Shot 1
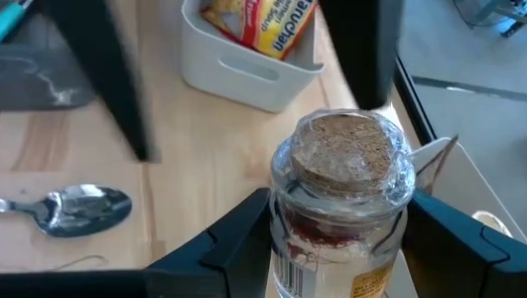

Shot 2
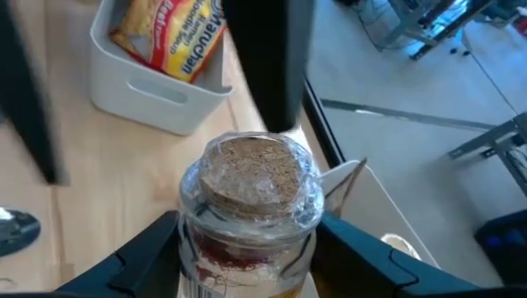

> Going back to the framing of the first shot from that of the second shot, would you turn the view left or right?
left
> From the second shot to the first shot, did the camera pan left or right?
left
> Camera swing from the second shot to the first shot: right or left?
left
